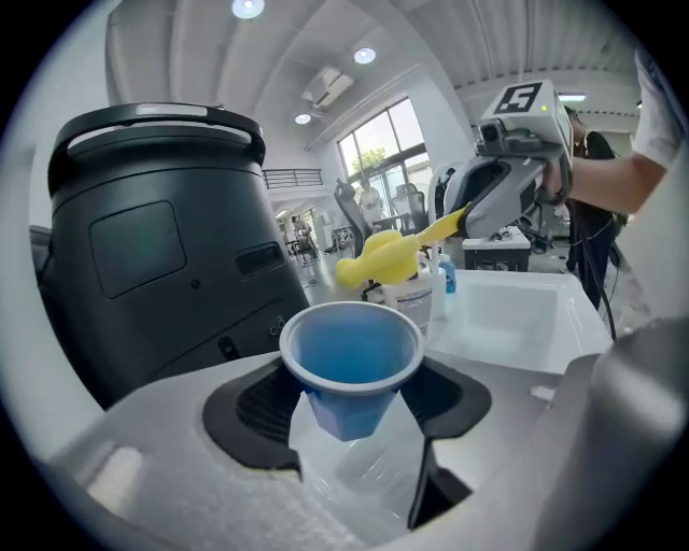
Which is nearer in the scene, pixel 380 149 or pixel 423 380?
pixel 423 380

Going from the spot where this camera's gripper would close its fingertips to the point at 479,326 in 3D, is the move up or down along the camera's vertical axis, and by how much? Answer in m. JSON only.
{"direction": "down", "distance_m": 0.129}

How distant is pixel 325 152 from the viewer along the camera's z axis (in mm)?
5779

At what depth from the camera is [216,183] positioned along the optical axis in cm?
25.2

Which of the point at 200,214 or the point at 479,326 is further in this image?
the point at 479,326

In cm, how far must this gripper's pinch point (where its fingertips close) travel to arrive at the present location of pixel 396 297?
15.1

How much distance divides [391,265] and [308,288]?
8.606 feet

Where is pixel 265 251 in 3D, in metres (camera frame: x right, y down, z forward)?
(-0.191, -0.042, 0.352)

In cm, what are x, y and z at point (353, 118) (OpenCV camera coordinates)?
(20.2, -518.4, 439.4)

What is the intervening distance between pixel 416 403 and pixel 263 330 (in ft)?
1.12

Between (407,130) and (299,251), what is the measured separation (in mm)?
5011

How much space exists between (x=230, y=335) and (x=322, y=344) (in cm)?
27.3

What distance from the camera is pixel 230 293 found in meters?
0.27

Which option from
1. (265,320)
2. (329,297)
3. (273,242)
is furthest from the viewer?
(329,297)

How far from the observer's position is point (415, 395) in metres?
0.07

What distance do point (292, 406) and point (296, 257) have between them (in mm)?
5255

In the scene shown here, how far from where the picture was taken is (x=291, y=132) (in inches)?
195.15

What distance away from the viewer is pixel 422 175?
4.23 metres

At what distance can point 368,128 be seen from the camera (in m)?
4.53

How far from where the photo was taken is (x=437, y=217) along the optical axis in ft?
1.03

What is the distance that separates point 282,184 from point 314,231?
2.27m

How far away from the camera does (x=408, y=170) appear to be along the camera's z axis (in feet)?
14.56

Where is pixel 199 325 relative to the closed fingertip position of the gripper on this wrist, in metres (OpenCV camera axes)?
(-0.262, 0.043, 0.104)

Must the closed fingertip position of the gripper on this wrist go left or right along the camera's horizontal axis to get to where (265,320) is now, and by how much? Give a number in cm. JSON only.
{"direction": "left", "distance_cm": 18.9}

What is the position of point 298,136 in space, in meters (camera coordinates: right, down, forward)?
(-1.931, -5.272, 5.209)

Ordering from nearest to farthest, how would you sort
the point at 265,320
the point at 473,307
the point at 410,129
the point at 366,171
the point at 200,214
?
the point at 200,214 → the point at 265,320 → the point at 473,307 → the point at 410,129 → the point at 366,171

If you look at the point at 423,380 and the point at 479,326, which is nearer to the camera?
the point at 423,380
